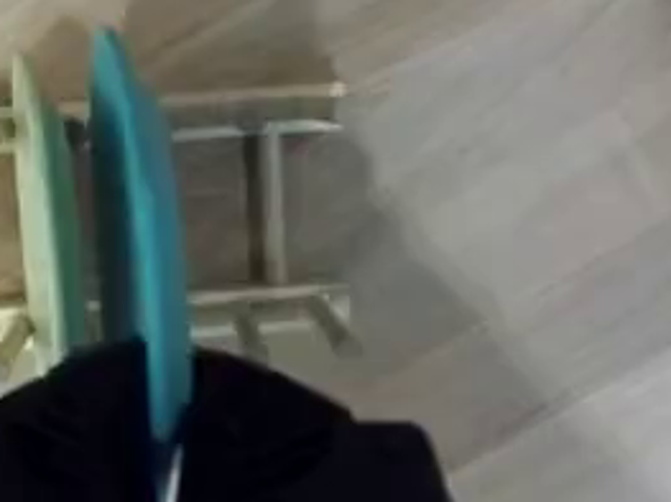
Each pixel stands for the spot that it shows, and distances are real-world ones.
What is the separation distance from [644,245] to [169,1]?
0.622ft

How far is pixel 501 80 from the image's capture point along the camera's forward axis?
13.35 inches

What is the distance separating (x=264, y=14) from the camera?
12.51 inches

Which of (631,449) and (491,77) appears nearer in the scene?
(491,77)

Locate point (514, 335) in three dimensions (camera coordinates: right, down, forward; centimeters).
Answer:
(6.3, 3.1, 35.8)

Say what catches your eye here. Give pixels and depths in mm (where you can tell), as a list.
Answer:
- teal plate (133,210)
- pale greenish plate (47,210)
- dish rack (274,210): 325 mm

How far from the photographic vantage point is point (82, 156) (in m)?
0.299

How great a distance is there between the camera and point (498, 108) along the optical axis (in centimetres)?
34.1

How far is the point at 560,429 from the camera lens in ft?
1.211

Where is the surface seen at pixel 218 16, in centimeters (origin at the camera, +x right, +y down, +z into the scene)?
(-4.0, -7.9, 31.5)

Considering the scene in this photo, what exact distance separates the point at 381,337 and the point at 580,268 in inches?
2.95

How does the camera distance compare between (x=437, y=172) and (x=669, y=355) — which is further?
(x=669, y=355)

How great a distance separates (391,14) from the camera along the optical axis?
0.327 metres

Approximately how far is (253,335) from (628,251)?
0.138 m

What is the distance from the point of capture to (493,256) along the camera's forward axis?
0.351m

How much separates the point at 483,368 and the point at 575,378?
35mm

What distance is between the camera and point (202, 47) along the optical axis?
12.42 inches

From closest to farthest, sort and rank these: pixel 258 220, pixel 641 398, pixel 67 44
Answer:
pixel 67 44 → pixel 258 220 → pixel 641 398
